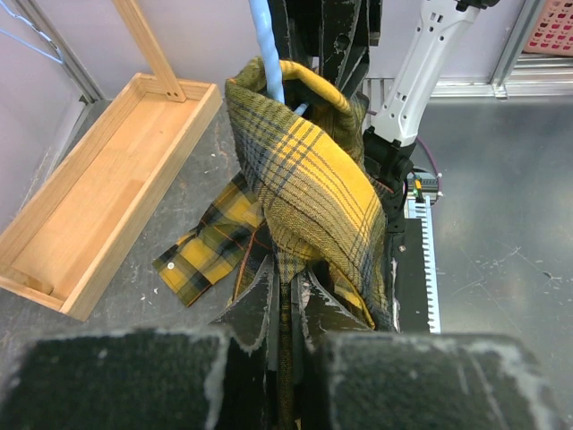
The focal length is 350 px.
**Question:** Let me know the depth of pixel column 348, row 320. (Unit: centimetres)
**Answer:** 8.0 cm

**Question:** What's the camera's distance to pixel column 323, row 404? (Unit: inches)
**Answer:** 1.6 in

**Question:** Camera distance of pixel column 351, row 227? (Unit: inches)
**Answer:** 4.6 in

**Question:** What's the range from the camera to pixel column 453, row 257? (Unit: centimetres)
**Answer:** 58.4 cm

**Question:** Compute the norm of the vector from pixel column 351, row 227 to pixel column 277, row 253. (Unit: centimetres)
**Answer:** 2.7 cm

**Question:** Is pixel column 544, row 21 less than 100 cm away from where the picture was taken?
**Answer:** yes

